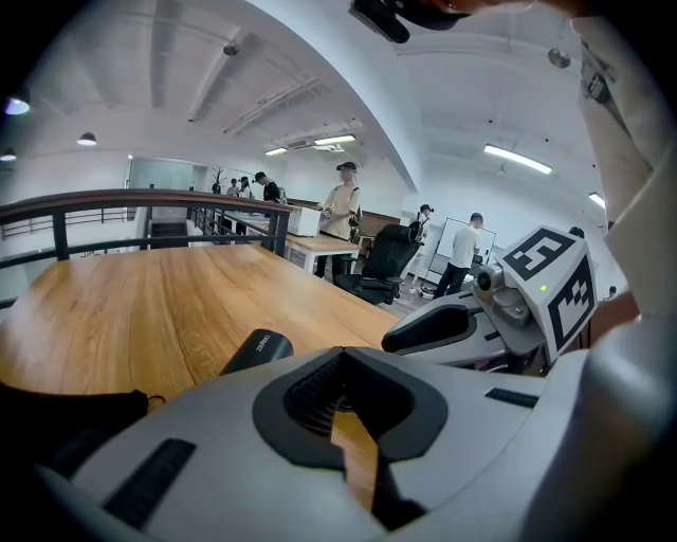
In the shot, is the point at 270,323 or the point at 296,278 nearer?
the point at 270,323

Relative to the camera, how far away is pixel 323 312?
394 mm

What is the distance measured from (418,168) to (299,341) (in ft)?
12.425

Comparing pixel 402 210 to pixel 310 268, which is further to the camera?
pixel 402 210

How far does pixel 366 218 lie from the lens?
442.6 cm

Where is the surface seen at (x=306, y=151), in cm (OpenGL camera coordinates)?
(-117.4, 418.5, -487.0)

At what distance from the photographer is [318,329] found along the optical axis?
33.0 cm

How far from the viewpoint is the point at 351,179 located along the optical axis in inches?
72.33

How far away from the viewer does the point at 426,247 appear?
3610 millimetres

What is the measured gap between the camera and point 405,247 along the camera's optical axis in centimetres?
151.0

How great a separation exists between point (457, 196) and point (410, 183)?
4.091ft

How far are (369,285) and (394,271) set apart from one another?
0.305 m

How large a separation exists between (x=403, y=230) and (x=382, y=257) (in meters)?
0.352

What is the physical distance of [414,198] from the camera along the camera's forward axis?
11.717 feet

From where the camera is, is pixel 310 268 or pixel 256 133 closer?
pixel 310 268

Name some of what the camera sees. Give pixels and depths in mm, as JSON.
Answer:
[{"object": "hair dryer", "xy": [257, 348], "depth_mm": 169}]

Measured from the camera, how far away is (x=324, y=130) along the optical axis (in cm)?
332.5

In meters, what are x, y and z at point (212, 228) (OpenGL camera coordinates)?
(-2.432, 0.799, -2.542)
